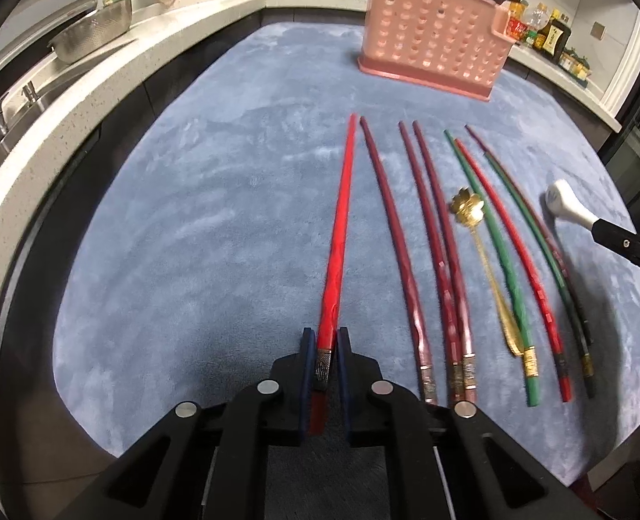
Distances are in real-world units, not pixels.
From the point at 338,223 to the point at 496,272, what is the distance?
112 millimetres

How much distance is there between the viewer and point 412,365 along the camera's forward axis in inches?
5.05

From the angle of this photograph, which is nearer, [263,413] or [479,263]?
[263,413]

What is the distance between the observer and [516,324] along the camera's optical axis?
5.36 inches

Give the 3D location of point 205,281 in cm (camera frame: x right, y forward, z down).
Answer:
(-6.6, 14.5, 1.2)

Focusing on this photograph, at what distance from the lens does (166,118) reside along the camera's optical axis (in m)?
0.22

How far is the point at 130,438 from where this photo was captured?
101mm

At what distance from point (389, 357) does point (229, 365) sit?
8.2 cm

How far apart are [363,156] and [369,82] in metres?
0.14

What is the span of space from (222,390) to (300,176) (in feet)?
0.47

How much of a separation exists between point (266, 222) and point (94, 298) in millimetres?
135

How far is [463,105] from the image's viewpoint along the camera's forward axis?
252 mm

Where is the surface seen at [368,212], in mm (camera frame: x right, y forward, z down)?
(31, 169, -31)

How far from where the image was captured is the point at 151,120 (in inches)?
11.43

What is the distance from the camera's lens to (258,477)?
0.141 ft

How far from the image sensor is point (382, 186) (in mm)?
177

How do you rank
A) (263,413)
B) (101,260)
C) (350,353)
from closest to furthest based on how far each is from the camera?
1. (263,413)
2. (350,353)
3. (101,260)

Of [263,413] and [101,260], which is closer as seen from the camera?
[263,413]

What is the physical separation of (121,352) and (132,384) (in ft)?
0.07

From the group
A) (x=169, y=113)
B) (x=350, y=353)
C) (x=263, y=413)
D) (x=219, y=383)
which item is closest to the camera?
(x=263, y=413)

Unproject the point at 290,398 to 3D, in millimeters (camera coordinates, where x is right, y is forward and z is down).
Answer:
(-9, 73, 41)

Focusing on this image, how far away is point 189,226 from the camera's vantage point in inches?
6.34

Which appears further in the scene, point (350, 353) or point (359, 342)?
point (359, 342)
